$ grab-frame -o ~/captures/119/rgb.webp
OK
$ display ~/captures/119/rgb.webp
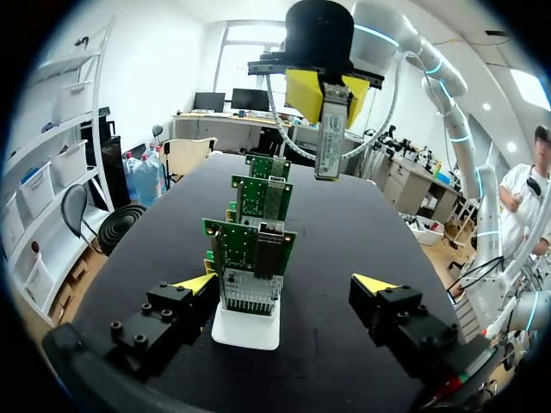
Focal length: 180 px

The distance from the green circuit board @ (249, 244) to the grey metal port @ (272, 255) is 19 mm.
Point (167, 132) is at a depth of 2153 mm.
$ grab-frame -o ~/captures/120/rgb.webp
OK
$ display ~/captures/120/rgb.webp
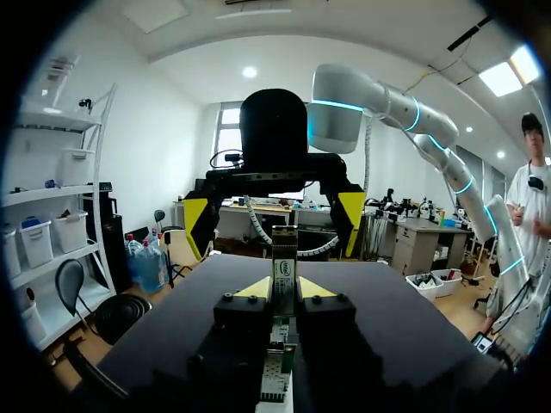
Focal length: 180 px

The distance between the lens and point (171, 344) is 200 mm.
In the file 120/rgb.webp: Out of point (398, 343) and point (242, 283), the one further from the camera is point (242, 283).
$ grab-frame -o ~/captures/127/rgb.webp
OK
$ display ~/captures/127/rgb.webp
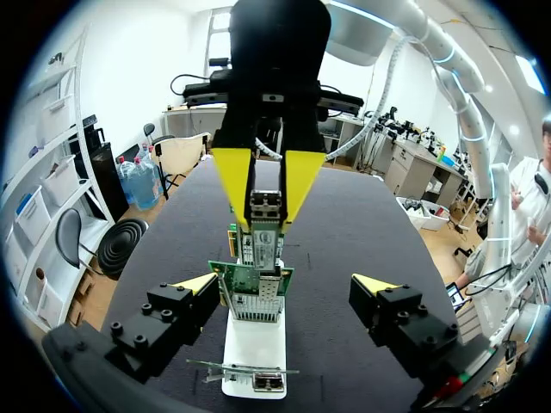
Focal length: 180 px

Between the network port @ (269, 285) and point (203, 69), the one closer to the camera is the network port @ (269, 285).
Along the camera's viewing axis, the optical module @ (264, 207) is 107 mm out.
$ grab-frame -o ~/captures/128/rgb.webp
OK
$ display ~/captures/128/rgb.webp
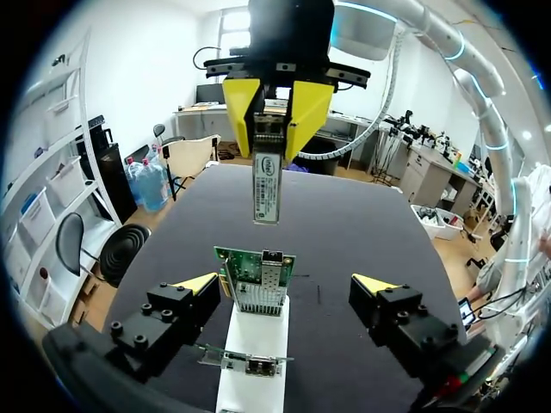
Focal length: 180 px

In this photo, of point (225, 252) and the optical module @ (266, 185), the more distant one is point (225, 252).
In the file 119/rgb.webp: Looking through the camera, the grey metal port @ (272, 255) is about 122 mm away.
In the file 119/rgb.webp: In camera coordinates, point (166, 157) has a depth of 1151 mm.
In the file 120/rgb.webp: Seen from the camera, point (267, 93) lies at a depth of 143 mm.
